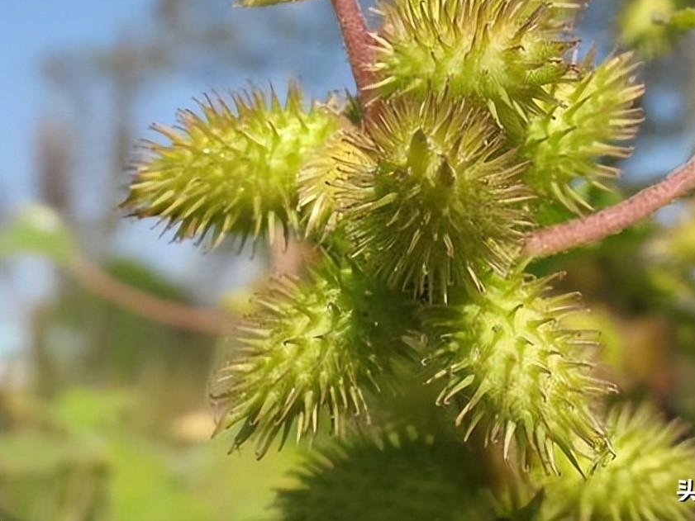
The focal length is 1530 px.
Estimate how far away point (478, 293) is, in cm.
13.9
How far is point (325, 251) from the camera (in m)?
0.144
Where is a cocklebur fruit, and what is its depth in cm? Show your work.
Location: (230, 166)
Opposite edges: (133, 213), (336, 116)
Size in pixels = sqrt((336 - 133)**2 + (213 - 116)**2) = 225 px
Real size ~ 2.2 cm
Depth = focal length * real size / size in pixels = 1530 * 2.2 / 225 = 15.0 cm
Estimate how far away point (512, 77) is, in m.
0.138
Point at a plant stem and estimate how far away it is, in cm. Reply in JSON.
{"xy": [668, 183], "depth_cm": 14.8}
